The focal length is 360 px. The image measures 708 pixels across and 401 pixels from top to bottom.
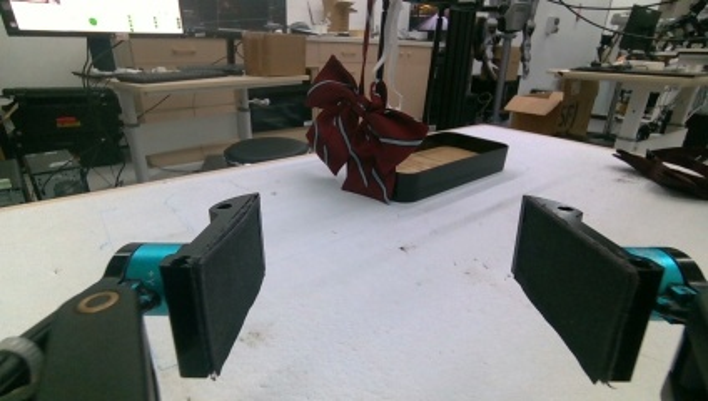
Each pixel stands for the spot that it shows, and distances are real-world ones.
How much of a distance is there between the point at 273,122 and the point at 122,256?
9.317ft

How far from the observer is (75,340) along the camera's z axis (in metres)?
0.052

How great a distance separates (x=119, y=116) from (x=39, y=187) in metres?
1.088

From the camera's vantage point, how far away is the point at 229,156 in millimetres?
1268

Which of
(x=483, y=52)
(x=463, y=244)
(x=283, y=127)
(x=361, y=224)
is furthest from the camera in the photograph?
(x=483, y=52)

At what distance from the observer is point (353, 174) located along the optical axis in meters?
0.368

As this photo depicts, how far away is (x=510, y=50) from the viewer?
3143 mm

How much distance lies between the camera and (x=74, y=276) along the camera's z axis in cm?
22.9

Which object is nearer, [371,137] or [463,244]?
[463,244]

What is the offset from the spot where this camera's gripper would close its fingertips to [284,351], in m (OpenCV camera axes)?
(-0.044, 0.067, 0.065)

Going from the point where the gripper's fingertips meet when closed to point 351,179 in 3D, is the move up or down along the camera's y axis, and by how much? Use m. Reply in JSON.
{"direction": "up", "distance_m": 0.029}

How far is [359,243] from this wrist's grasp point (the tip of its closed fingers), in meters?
0.168

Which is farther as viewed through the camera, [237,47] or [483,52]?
[483,52]

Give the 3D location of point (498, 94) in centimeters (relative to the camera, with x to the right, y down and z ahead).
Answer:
(128.5, -94.8, 322.5)

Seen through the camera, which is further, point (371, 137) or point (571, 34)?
point (571, 34)

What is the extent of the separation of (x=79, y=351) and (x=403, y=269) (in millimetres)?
212

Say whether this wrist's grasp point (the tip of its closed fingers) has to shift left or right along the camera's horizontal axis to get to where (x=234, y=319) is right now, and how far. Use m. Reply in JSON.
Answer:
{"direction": "left", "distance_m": 0.036}

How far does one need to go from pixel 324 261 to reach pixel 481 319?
0.356ft

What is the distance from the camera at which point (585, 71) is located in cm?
195.4

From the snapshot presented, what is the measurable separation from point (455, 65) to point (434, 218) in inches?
93.86

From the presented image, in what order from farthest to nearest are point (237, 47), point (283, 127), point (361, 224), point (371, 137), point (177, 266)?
1. point (283, 127)
2. point (237, 47)
3. point (371, 137)
4. point (361, 224)
5. point (177, 266)

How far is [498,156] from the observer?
43.9 cm

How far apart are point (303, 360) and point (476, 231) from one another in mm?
188

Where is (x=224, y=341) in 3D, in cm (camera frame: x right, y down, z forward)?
(-2.7, 2.9, 7.4)

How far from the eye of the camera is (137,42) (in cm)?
209.2

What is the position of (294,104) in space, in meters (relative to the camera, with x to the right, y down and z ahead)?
(-0.474, -0.763, 2.878)

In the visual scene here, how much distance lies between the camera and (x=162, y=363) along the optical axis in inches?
6.66
